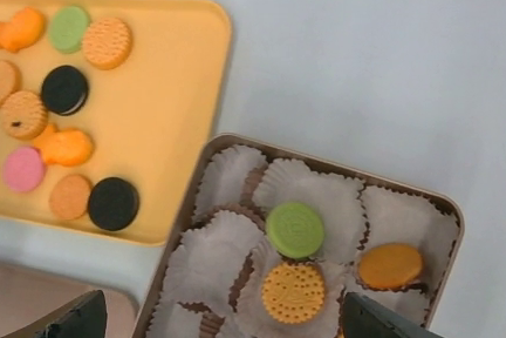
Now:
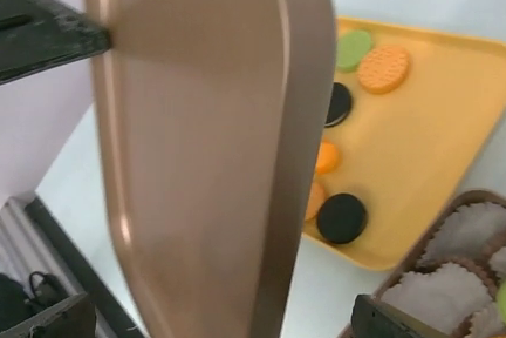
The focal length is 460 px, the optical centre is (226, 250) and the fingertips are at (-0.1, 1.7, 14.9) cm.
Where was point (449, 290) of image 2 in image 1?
[228, 236]
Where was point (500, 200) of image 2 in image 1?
[244, 140]
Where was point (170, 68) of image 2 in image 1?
out of view
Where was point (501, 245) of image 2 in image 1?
[258, 182]
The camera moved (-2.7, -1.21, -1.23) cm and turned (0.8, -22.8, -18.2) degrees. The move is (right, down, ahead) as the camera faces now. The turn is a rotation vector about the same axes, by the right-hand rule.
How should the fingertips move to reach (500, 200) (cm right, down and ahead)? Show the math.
Match in image 1: (244, 140)
Lens distortion: small, but the point shifts too little to triangulate reliably
Depth by eye ≈ 30.7 cm
Right of the camera ≈ 18.5 cm
Down from the camera ≈ -3.4 cm
From the fingertips = (right, down, depth) - fingertips = (18.5, -3.4, 30.7) - (-0.1, 1.7, 14.9) = (18.6, -5.1, 15.8) cm
Between the fingers? no
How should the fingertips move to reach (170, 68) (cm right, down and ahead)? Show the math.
Match in image 1: out of view, so can't triangulate
Depth by eye ≈ 15.4 cm
Right of the camera = (x - centre x) * depth / focal length = (170 - 226) * 15.4 / 460 = -1.9 cm
Down from the camera = (y - centre y) * depth / focal length = (68 - 250) * 15.4 / 460 = -6.1 cm
From the fingertips = (right, down, depth) - fingertips = (-1.9, -6.1, 15.4) - (-0.1, 1.7, 14.9) = (-1.8, -7.8, 0.5) cm
Between the fingers? no
